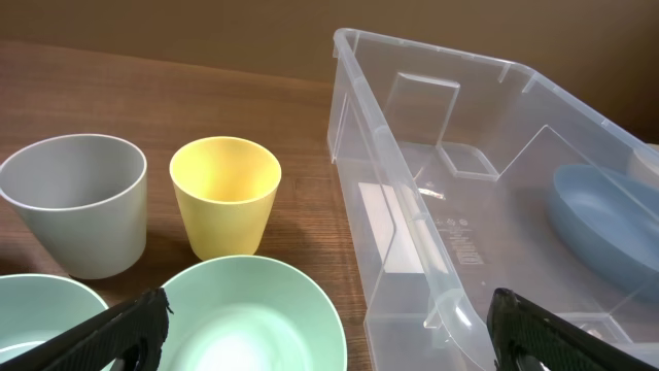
Operator: To drag the blue bowl at 604,227 toward the centre of the photo, which way should it be pulled, left or right?
(A) left (B) right
Robot: (A)
Operator: Suppose the image is cut down the middle and the two halves trade places. Would the part of the blue bowl at 604,227 then sit in the right-hand half?
(A) yes (B) no
Robot: (B)
